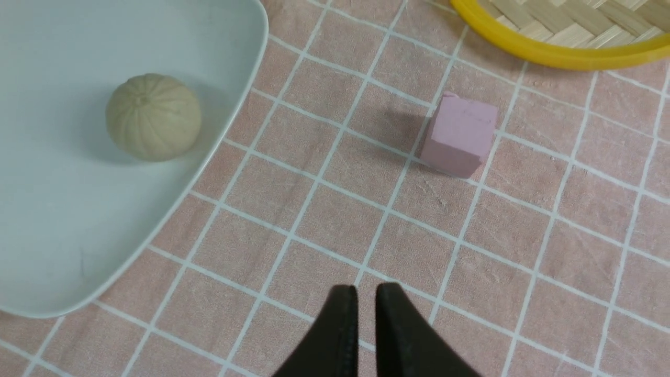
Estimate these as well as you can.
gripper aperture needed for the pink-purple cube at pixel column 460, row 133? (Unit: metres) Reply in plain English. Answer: The true width of the pink-purple cube at pixel column 460, row 133 is 0.038 m.
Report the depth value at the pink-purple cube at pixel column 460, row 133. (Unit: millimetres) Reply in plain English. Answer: The depth of the pink-purple cube at pixel column 460, row 133 is 276 mm.
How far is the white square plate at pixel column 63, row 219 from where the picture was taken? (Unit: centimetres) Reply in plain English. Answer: Relative to the camera, the white square plate at pixel column 63, row 219 sits at a depth of 28.5 cm.
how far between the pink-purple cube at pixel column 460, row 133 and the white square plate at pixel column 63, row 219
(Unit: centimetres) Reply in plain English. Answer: The pink-purple cube at pixel column 460, row 133 and the white square plate at pixel column 63, row 219 sit about 24.1 cm from each other.
